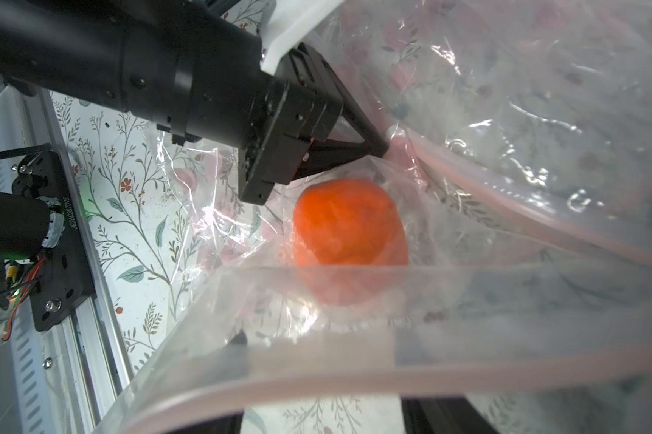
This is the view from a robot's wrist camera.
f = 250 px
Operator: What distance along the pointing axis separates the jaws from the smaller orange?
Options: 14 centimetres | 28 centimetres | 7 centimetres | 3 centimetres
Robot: 7 centimetres
